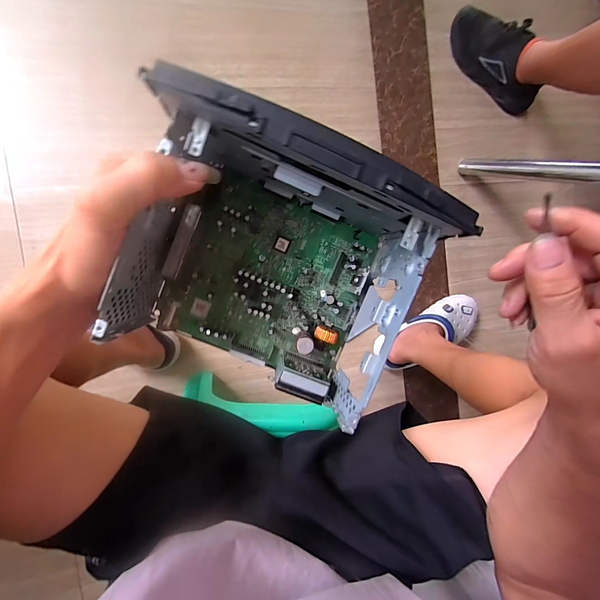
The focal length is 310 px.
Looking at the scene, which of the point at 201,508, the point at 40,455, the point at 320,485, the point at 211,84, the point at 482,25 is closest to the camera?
the point at 211,84

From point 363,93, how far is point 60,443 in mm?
827

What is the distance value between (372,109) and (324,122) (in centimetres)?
11.3

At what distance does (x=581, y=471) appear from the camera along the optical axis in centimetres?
22.8

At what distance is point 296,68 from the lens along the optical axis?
70.3 cm

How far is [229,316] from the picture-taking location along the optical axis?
0.285 meters

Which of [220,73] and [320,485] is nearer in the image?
[320,485]

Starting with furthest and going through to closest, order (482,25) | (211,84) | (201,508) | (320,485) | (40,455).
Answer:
(482,25)
(320,485)
(201,508)
(40,455)
(211,84)

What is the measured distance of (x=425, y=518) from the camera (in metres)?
0.352

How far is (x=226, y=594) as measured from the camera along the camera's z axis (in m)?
0.252

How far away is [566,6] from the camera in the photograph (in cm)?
69.7

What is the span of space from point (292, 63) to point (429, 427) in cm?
78.3

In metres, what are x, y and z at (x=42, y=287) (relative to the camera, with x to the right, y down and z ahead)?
(-0.146, -0.007, 0.177)

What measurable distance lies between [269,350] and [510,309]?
0.643 ft

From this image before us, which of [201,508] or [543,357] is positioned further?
[201,508]

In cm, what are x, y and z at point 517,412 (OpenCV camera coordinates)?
(24.0, 12.4, 34.5)

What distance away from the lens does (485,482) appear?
331mm

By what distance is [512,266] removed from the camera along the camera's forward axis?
0.663 ft

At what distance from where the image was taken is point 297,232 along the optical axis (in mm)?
283

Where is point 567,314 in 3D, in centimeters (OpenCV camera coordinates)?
(15.4, 0.8, 17.9)

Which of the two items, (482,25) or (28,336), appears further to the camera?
(482,25)

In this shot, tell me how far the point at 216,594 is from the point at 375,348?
22.76 inches

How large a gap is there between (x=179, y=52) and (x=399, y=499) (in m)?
0.883
